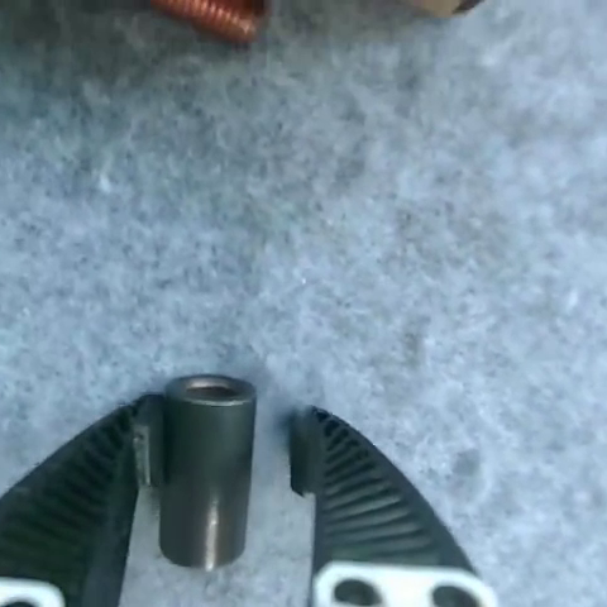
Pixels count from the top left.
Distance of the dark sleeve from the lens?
10.6 centimetres
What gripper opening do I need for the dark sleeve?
1.7 centimetres
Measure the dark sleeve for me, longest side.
3.7 centimetres
